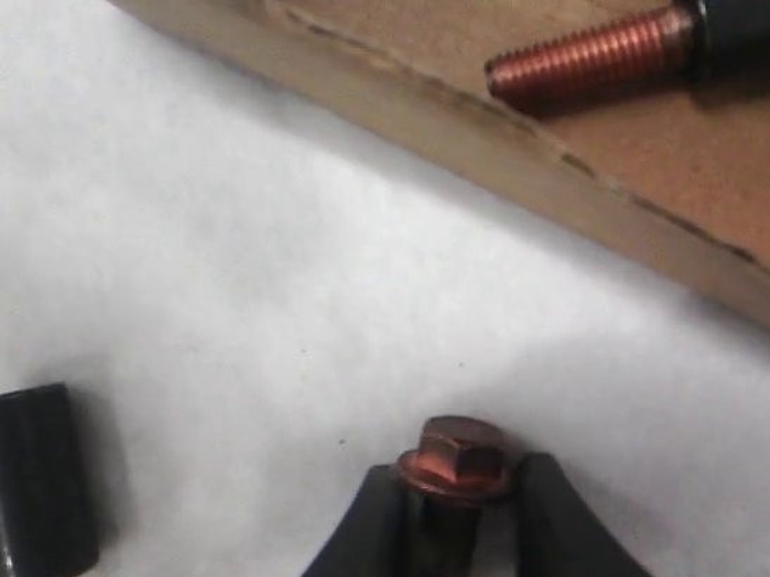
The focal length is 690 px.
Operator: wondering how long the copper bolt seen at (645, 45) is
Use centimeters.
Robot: approximately 3.1 centimeters
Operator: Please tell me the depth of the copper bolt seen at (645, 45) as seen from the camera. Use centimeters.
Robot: approximately 10.2 centimeters
